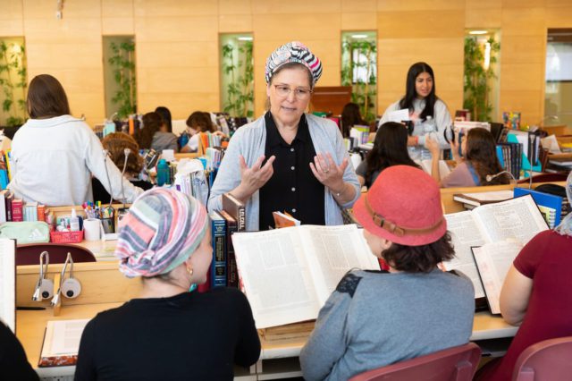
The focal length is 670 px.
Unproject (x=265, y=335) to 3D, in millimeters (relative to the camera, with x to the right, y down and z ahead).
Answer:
(-64, 461, 2143)

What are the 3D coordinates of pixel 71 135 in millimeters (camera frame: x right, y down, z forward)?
(-1252, -320, 3930)

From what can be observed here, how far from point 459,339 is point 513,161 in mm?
4193

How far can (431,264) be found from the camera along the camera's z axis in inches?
73.0

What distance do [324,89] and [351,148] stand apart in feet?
11.6

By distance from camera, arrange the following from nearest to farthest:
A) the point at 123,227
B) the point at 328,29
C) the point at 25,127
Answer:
1. the point at 123,227
2. the point at 25,127
3. the point at 328,29

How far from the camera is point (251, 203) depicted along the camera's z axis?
2.84 meters

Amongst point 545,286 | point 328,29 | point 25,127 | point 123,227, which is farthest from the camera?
point 328,29

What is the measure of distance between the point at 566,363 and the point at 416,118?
3.97 metres

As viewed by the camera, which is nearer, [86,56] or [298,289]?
[298,289]

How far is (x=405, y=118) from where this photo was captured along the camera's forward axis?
559cm

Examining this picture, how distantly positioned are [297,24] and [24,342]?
10959 millimetres

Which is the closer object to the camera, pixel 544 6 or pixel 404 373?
pixel 404 373

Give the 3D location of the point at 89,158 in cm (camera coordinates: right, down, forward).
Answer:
(-116, -19, 397)

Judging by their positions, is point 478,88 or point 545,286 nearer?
point 545,286

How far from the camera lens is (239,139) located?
9.34 feet

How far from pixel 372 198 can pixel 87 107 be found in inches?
455

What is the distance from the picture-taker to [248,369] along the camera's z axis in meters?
2.13

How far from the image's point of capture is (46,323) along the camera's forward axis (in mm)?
2289

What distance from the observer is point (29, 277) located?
2436 millimetres

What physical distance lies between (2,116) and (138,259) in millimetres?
12403

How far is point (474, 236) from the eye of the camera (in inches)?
108

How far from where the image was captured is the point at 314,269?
2293 millimetres
